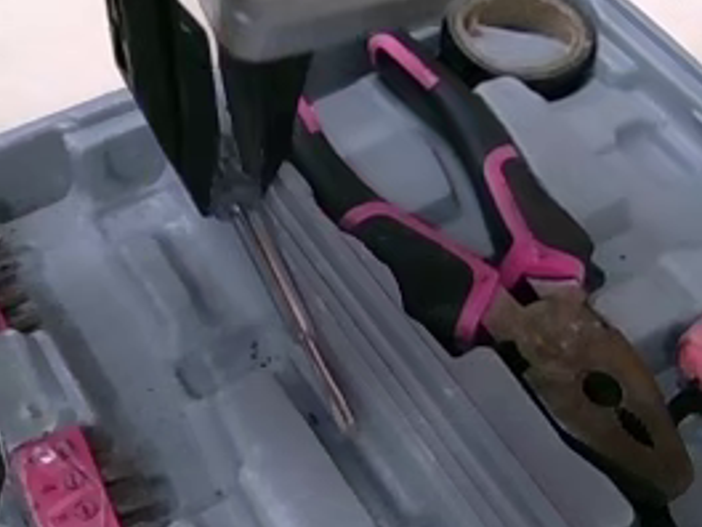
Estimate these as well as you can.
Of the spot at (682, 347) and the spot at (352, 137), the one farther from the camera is the spot at (352, 137).
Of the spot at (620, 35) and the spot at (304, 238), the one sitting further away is the spot at (620, 35).
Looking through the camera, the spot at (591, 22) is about 32.0 centimeters away.
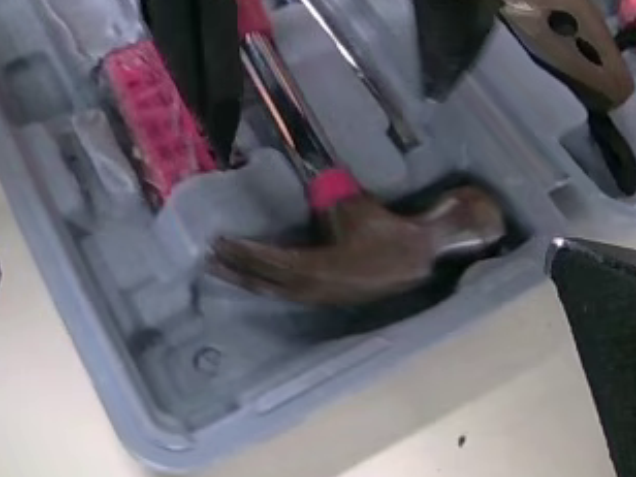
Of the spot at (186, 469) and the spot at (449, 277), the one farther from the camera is the spot at (449, 277).
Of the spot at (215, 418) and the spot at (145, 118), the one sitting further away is the spot at (145, 118).
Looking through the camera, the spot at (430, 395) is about 20.4 centimeters away.
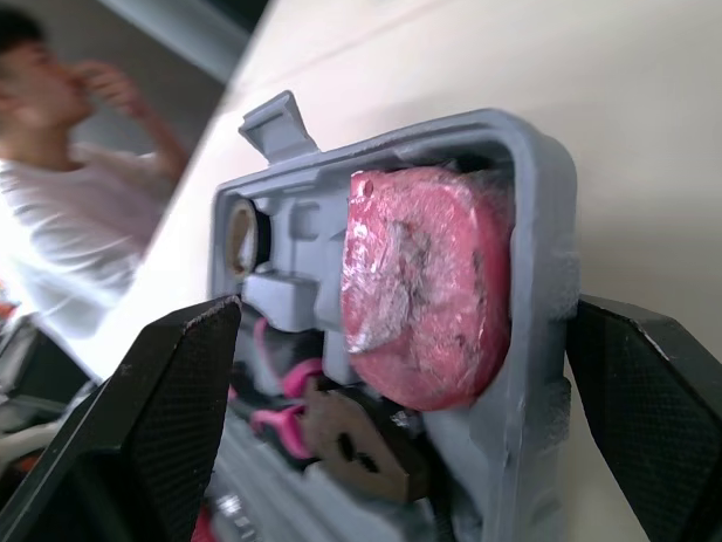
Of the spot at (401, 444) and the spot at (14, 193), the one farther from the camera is the spot at (14, 193).
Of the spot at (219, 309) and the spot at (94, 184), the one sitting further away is the spot at (94, 184).
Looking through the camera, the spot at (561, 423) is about 9.1 centimeters away.
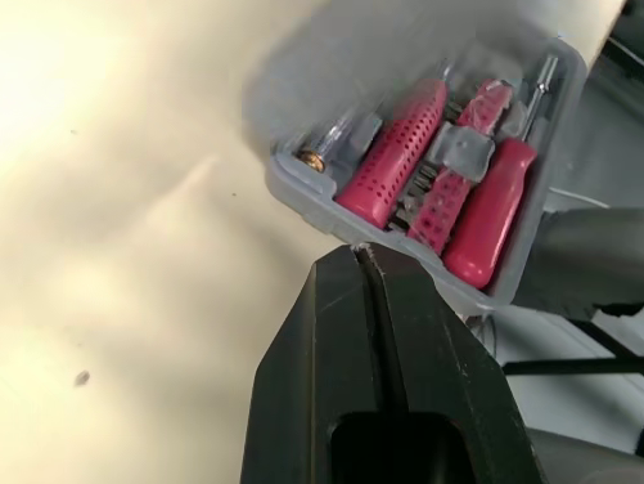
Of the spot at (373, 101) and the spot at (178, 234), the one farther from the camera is the spot at (373, 101).
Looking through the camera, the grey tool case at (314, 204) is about 20.3 centimeters away.
